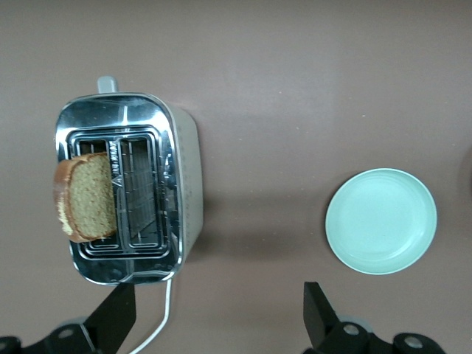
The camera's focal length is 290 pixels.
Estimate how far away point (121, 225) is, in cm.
36.7
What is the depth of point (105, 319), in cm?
11.6
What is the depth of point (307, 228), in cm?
54.3
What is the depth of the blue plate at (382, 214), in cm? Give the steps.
Actual span: about 19.8 cm
Edges: (326, 221), (436, 221)
Apparent span = 436 - 326 = 110 px
Depth = focal length * actual span / apparent span = 290 * 19.8 / 110 = 52.2 cm
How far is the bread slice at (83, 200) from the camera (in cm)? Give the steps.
Actual span: about 10.1 cm
Edges: (78, 156), (89, 240)
Apparent span = sqrt((89 - 78)^2 + (240 - 156)^2) = 85 px
Depth = focal length * actual span / apparent span = 290 * 10.1 / 85 = 34.5 cm
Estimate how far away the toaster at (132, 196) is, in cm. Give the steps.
Actual span: about 24.3 cm
Edges: (121, 92), (141, 282)
Apparent span = sqrt((141 - 121)^2 + (282 - 92)^2) = 191 px
Depth = focal length * actual span / apparent span = 290 * 24.3 / 191 = 36.9 cm
